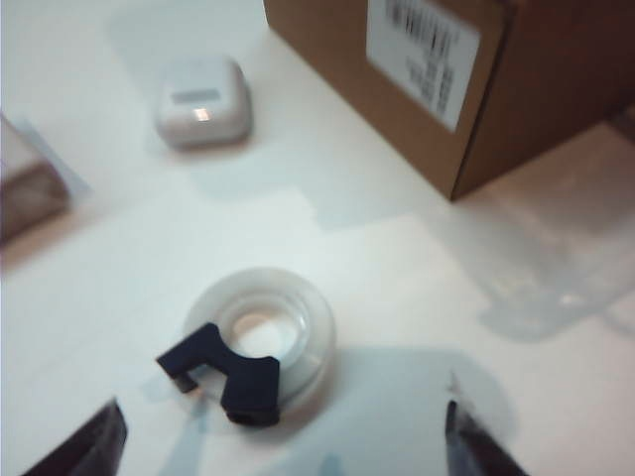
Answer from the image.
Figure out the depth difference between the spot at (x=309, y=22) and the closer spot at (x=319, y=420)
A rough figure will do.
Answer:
85 mm
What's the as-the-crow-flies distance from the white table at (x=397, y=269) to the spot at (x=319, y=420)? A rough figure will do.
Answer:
64 mm
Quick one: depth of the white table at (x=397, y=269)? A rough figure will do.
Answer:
178 mm
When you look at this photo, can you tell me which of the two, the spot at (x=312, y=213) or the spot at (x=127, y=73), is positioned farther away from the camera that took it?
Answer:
The spot at (x=127, y=73)
